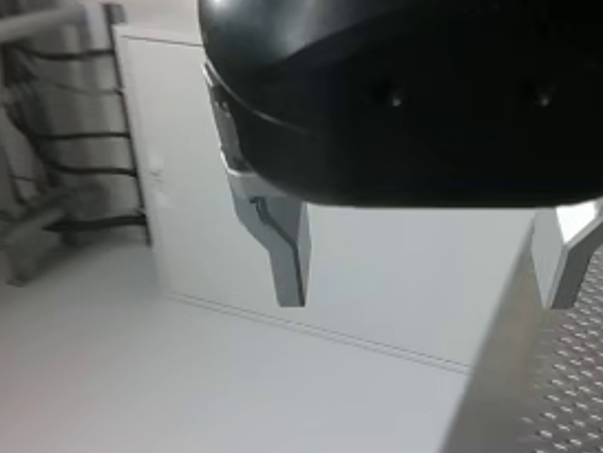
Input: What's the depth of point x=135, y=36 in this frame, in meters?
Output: 1.540 meters.
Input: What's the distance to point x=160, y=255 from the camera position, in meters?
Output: 1.811 meters.
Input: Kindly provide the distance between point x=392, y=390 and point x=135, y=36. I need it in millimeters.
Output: 966 millimeters.
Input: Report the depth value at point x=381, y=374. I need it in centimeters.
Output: 154.4 centimeters.
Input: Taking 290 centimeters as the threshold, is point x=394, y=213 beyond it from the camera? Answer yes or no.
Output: No.
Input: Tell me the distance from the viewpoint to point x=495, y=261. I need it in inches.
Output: 54.2 inches.
